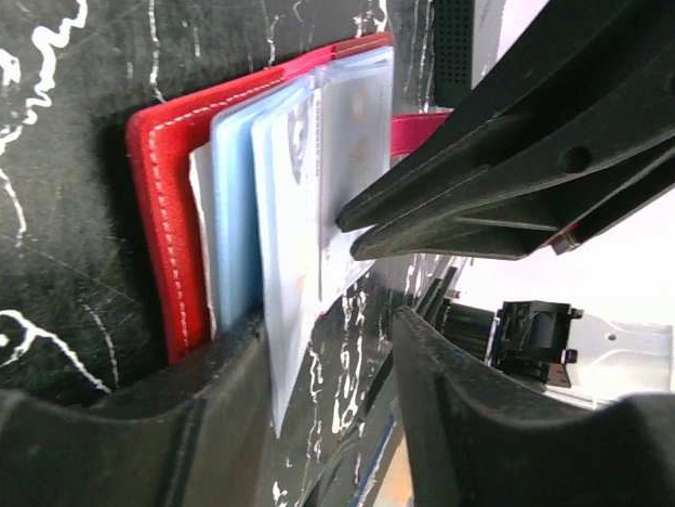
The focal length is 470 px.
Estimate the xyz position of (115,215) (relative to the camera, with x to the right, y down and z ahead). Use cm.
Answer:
(-4.5, -0.8, 9.4)

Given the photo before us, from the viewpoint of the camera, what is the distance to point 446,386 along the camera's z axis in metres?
0.083

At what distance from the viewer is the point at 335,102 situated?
0.164 m

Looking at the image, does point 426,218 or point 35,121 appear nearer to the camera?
point 35,121

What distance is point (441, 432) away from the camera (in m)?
0.083

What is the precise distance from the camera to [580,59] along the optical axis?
0.143 meters

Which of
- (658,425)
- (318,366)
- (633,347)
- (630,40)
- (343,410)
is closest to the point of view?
(658,425)

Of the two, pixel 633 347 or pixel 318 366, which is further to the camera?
pixel 633 347

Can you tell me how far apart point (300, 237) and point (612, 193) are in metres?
0.109

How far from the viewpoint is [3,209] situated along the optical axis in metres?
0.074

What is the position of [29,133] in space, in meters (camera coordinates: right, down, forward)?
(-0.050, -0.019, 0.075)

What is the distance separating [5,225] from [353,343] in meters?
0.209

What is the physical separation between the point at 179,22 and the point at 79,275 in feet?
0.187

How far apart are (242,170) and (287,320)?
2.25 inches

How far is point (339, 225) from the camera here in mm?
178

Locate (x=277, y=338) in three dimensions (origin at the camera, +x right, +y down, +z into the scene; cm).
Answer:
(-1.8, 2.6, 14.3)

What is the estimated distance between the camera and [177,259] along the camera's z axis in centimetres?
10.1

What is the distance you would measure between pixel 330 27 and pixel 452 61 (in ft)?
0.561

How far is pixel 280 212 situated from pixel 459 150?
0.069 m

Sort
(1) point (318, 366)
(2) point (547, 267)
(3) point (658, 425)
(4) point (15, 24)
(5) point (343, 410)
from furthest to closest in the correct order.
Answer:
(2) point (547, 267), (5) point (343, 410), (1) point (318, 366), (4) point (15, 24), (3) point (658, 425)

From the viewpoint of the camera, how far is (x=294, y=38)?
145 millimetres

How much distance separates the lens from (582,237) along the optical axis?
19.1 centimetres

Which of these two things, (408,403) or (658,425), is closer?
(658,425)
